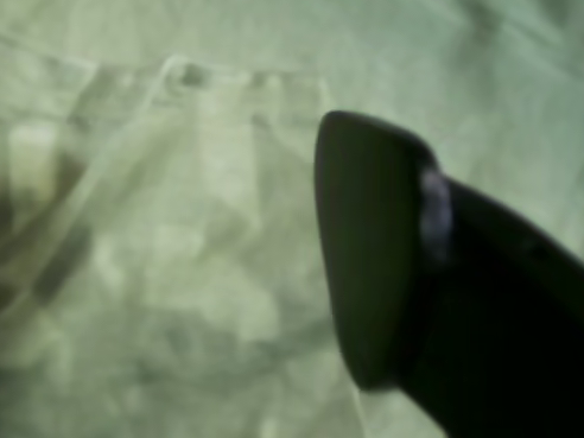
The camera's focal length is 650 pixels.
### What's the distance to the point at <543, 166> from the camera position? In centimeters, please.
22.6 cm

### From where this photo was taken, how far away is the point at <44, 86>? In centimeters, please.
15.6 cm

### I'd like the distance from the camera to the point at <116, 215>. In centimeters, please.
16.0 cm

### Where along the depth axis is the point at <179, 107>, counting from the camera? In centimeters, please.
17.3 cm

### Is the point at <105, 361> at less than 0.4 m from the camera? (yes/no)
yes

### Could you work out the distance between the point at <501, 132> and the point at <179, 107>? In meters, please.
0.105 m

